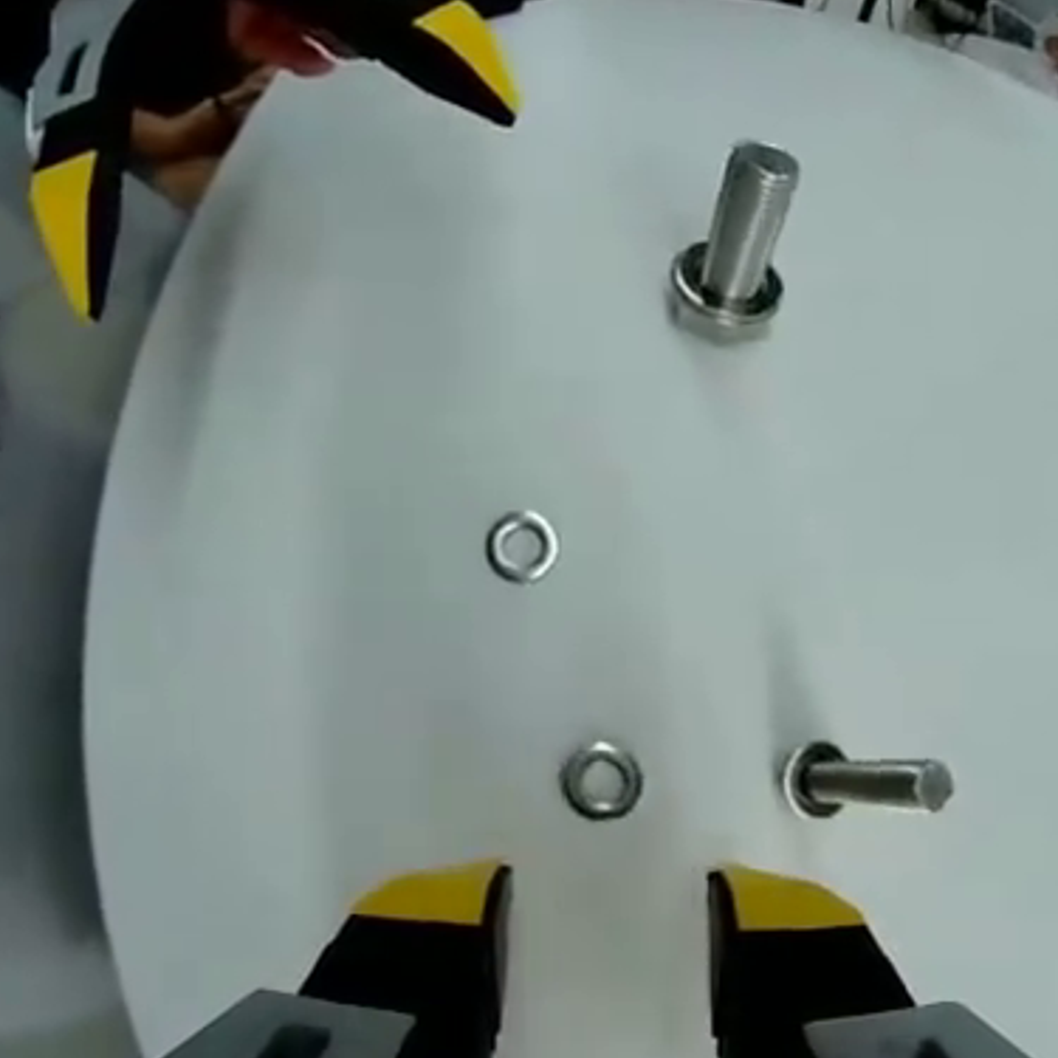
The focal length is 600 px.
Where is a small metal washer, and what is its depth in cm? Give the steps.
Pixel: (517, 526)
Edge pixels: (486, 547), (557, 547)
Span in the image = 557 - 486 = 71 px
Actual span: about 1.9 cm
Depth = focal length * actual span / span in the image = 600 * 1.9 / 71 = 16.1 cm
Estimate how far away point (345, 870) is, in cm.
13.8
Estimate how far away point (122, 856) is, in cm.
13.5
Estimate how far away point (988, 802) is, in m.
0.144
